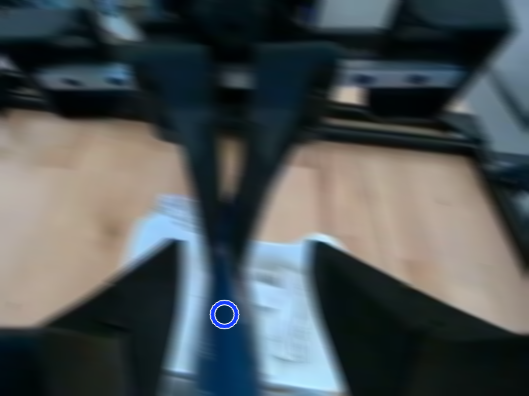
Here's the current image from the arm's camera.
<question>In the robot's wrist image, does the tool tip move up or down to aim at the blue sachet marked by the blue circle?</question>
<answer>The answer is down.</answer>
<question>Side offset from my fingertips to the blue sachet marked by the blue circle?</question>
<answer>8 millimeters to the left to line up with the blue sachet marked by the blue circle.</answer>
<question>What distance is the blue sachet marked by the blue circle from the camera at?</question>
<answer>I'd estimate 108 millimeters.</answer>
